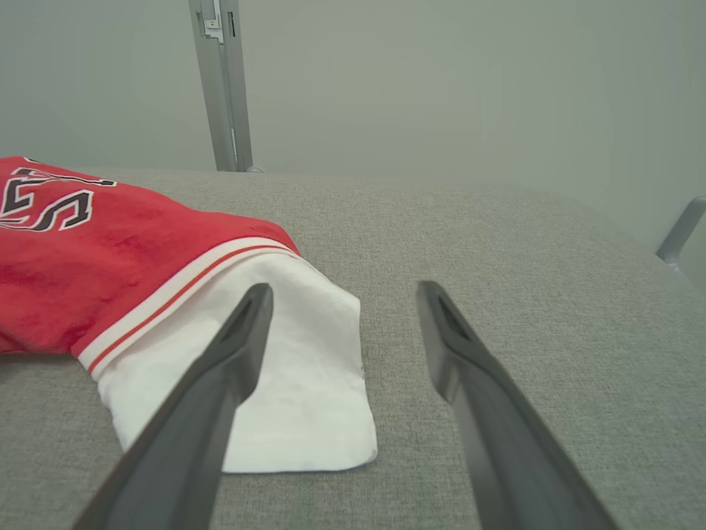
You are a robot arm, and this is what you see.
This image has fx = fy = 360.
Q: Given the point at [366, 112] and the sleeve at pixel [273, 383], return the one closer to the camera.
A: the sleeve at pixel [273, 383]
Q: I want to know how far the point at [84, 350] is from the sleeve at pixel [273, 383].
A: approx. 96 mm
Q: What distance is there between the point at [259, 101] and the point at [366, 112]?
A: approx. 198 mm
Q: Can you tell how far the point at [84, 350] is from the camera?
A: approx. 170 mm
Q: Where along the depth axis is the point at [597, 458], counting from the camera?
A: approx. 175 mm
